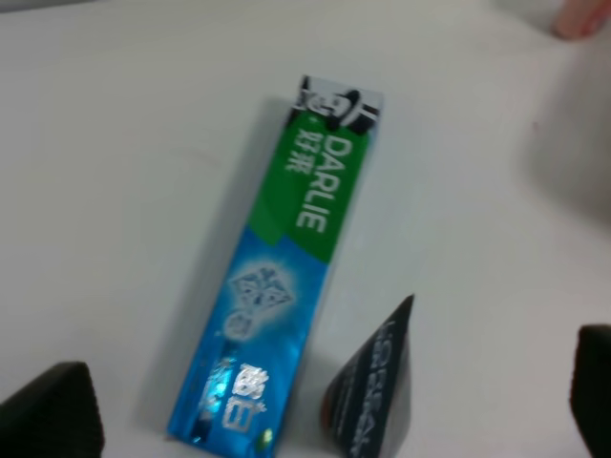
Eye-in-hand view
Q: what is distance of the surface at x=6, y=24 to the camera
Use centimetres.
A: 45.9 cm.
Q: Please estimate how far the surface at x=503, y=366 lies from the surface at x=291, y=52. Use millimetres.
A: My estimate is 281 mm.
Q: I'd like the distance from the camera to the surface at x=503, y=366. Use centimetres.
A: 35.5 cm from the camera.
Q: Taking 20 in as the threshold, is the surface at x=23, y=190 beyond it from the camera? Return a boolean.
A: False
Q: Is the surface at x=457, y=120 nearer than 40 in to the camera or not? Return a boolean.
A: True
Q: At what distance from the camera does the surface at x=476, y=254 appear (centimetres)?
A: 38.8 cm from the camera.
